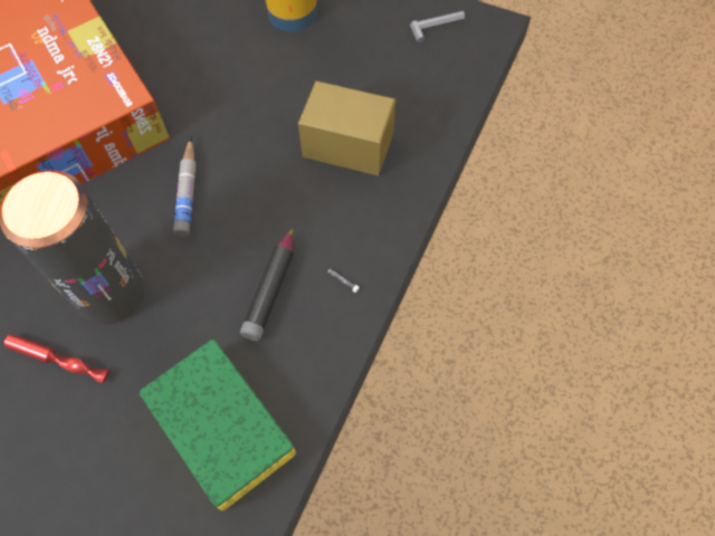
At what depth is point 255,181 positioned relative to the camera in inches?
22.73

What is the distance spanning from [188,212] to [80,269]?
0.13 meters

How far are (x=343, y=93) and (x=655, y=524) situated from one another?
3.224 feet

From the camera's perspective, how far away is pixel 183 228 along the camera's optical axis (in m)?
0.55

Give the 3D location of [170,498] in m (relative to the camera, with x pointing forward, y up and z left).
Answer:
(0.471, -0.154, 0.125)

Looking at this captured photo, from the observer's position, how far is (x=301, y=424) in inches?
19.39

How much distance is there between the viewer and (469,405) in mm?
1278

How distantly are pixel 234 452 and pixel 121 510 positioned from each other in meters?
0.09

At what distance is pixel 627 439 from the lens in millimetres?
1254

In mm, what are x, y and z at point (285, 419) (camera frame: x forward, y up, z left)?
(494, -105, 50)

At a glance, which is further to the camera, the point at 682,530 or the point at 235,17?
the point at 682,530

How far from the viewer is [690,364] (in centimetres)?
131.1

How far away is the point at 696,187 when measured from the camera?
1.47m

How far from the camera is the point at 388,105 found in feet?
1.80

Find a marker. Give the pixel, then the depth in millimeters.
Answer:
(184,192), 559 millimeters

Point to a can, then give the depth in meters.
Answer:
[72,246], 0.418 meters

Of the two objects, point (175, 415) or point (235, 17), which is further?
point (235, 17)

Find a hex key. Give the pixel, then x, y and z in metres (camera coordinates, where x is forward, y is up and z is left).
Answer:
(434, 22), at (0.641, 0.219, -0.068)

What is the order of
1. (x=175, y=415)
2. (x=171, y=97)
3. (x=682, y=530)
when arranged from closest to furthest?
1. (x=175, y=415)
2. (x=171, y=97)
3. (x=682, y=530)

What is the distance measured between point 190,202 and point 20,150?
0.13 meters
